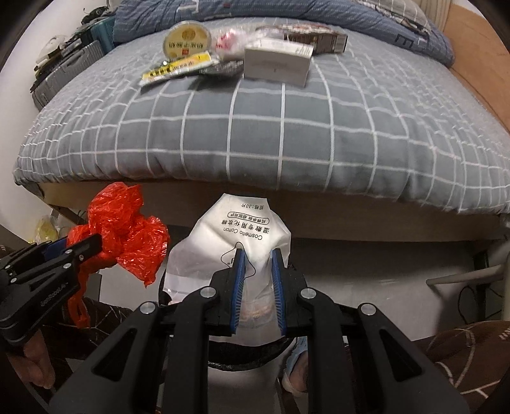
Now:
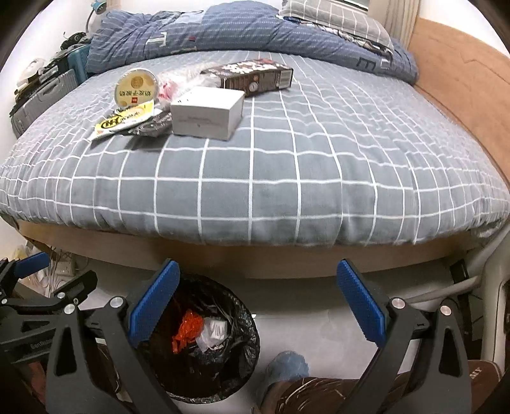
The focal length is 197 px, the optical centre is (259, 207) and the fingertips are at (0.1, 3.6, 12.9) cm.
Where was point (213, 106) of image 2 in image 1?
[291, 53]
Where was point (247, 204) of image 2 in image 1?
[328, 148]
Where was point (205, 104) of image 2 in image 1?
[283, 51]
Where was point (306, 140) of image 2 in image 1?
[372, 99]
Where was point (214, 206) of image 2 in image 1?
[297, 147]
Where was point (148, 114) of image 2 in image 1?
[206, 62]
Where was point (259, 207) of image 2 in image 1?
[340, 152]
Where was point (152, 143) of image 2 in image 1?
[221, 85]
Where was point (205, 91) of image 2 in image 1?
[276, 41]
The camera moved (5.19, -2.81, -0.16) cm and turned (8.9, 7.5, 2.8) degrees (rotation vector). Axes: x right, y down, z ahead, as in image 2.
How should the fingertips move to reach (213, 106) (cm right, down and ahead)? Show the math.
Match in image 1: (291, 53)
Lens distortion: too large to triangulate
Estimated depth ~ 17.7 cm
Right of the camera ~ -4.7 cm
Down from the camera ~ -10.2 cm
From the fingertips = (right, down, depth) - fingertips = (-4.7, -10.2, 17.7) - (0.1, 3.6, 12.9) = (-4.8, -13.8, 4.8) cm
Between the fingers? no
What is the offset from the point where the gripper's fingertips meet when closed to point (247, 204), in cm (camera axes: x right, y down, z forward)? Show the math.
Match in image 1: (328, 148)
Lens distortion: too large to triangulate
Estimated depth ~ 18.8 cm
Right of the camera = (x - centre x) * depth / focal length = (247 - 259) * 18.8 / 197 = -1.1 cm
Down from the camera = (y - centre y) * depth / focal length = (204 - 207) * 18.8 / 197 = -0.3 cm
From the fingertips = (right, down, depth) - fingertips = (-1.1, -0.3, 18.8) - (0.1, 3.6, 12.9) = (-1.2, -3.9, 5.9) cm
Between the fingers? no
